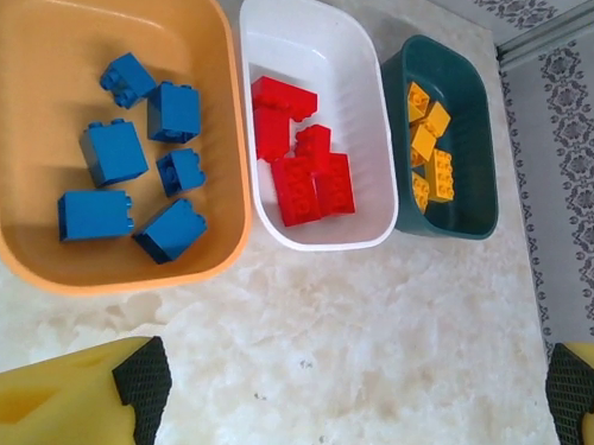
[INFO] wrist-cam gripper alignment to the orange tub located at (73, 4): Left by 22 centimeters / up by 5 centimeters.
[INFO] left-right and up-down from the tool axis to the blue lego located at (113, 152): Left by 18 centimeters / down by 5 centimeters.
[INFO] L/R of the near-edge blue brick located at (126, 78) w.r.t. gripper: Left.
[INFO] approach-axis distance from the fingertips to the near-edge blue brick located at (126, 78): 29 centimeters.
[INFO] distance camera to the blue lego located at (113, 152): 33 centimeters.
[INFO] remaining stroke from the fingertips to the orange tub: 32 centimeters.
